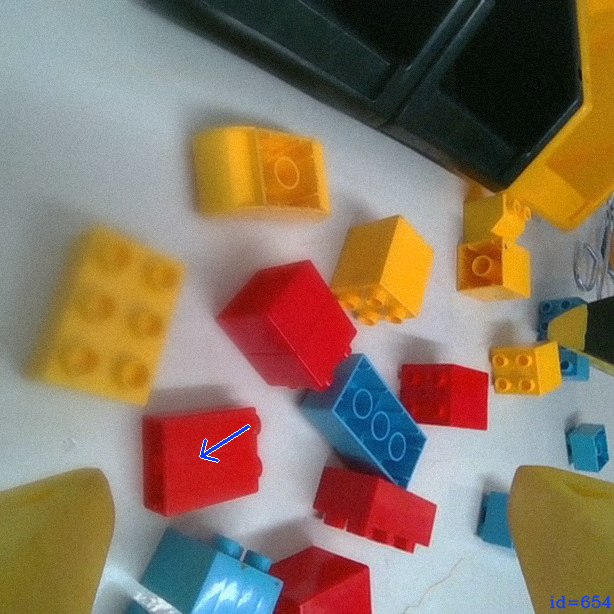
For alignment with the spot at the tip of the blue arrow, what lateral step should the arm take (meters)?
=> Left: 0.036 m
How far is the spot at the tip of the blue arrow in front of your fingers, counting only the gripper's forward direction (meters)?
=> 0.062 m
